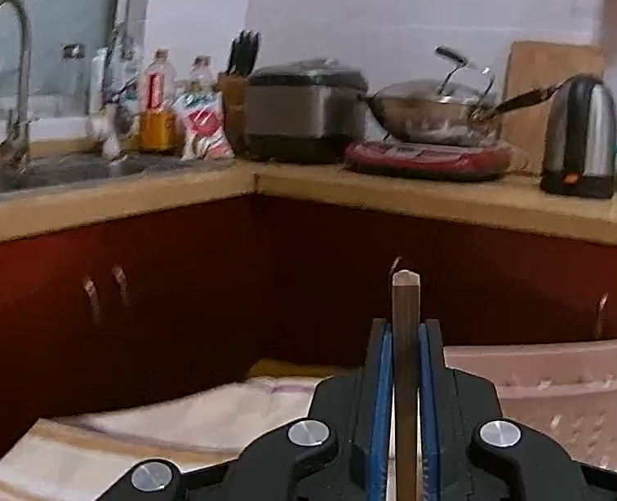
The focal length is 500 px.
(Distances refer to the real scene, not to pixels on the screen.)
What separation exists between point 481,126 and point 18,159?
1021mm

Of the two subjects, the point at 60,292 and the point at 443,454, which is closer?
the point at 443,454

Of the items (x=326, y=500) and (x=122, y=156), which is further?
(x=122, y=156)

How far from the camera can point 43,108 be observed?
49.11 inches

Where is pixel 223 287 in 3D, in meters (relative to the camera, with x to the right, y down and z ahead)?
(-0.171, 0.074, 0.994)

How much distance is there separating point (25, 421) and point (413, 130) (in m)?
0.902

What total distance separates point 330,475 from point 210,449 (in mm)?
438

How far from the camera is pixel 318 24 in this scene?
1504mm

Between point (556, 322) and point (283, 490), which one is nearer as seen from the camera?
point (283, 490)

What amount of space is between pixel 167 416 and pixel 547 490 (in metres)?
0.533

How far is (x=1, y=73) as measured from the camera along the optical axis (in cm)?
104.9

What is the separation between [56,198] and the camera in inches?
25.98

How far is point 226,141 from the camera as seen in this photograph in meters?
1.236

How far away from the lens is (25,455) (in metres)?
0.412

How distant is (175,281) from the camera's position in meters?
0.880

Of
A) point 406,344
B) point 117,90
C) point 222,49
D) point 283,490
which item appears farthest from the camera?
point 222,49

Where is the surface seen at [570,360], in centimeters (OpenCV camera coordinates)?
(20.3, 9.1, 35.4)

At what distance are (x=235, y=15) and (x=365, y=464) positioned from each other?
1.782 meters

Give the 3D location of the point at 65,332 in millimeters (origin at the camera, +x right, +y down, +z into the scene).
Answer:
(-370, 126, 693)

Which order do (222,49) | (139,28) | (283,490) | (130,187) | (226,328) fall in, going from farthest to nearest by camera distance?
(222,49)
(139,28)
(226,328)
(130,187)
(283,490)

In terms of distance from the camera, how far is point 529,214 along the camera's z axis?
0.720 m

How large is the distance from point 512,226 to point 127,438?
61.6 centimetres

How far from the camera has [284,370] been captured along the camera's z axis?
67.1 centimetres
